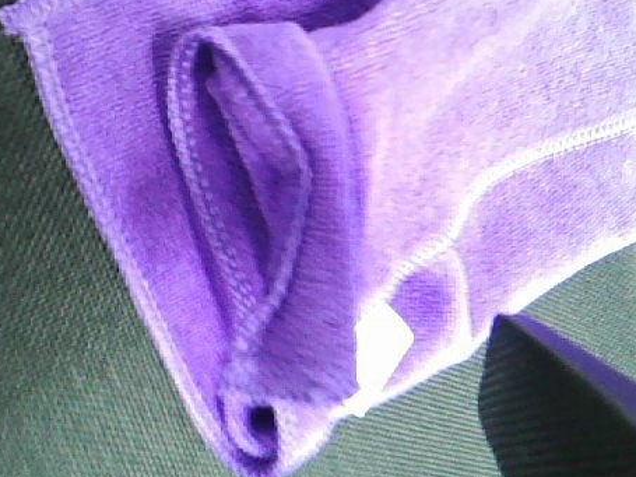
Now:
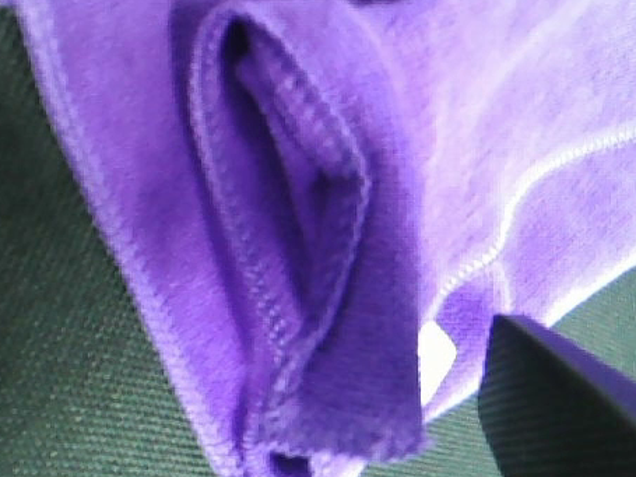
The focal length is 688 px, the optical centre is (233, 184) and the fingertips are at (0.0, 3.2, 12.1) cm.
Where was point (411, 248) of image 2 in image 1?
[347, 227]
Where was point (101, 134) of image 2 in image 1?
[95, 139]
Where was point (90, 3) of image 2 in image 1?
[84, 30]
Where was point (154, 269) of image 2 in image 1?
[143, 254]
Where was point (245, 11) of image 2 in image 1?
[208, 35]
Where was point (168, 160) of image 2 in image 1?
[153, 160]
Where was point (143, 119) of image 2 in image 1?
[131, 126]
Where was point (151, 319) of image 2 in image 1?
[141, 297]
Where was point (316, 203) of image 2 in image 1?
[273, 194]
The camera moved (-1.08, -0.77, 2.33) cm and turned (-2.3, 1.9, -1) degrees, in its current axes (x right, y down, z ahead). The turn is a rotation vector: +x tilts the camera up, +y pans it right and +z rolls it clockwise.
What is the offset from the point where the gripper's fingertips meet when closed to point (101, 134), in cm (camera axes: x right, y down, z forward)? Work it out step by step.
Match in image 1: (95, 139)
Lens distortion: small
With the camera's turn undone = (95, 139) rotated by (2.3, -1.9, 1) degrees = (72, 108)
Shift in x = 72 − 101 = -29 px
Pixels from centre = 72 − 233 = -161 px
Depth = (focal length × move right − pixels from centre × move ahead) ÷ shift = (688 × (-1.08) − (-161) × 2.33) ÷ (-29) = (-743.04 − (-375.13)) ÷ (-29) = -367.91 ÷ (-29) = 12.7 cm
Right of the camera = (x − centre x) × depth ÷ focal length = (101 − 233) × 12.7 ÷ 688 = -2.4 cm
Down from the camera = (y − centre y) × depth ÷ focal length = (134 − 184) × 12.7 ÷ 688 = -0.9 cm
Offset = (right, down, depth) − fingertips = (-2.4, -0.9, 12.7) − (0.0, 3.2, 12.1) = (-2.4, -4.1, 0.6) cm
Between the fingers? no
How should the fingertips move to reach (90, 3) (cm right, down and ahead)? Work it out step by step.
Match in image 1: (84, 30)
Lens distortion: small
With the camera's turn undone = (84, 30) rotated by (2.3, -1.9, 1) degrees = (61, -3)
Shift in x = 61 − 90 = -29 px
Pixels from centre = 61 − 233 = -172 px
Depth = (focal length × move right − pixels from centre × move ahead) ÷ shift = (688 × (-1.08) − (-172) × 2.33) ÷ (-29) = (-743.04 − (-400.76)) ÷ (-29) = -342.28 ÷ (-29) = 11.8 cm
Right of the camera = (x − centre x) × depth ÷ focal length = (90 − 233) × 11.8 ÷ 688 = -2.5 cm
Down from the camera = (y − centre y) × depth ÷ focal length = (3 − 184) × 11.8 ÷ 688 = -3.1 cm
Offset = (right, down, depth) − fingertips = (-2.5, -3.1, 11.8) − (0.0, 3.2, 12.1) = (-2.5, -6.3, -0.3) cm
Between the fingers? no
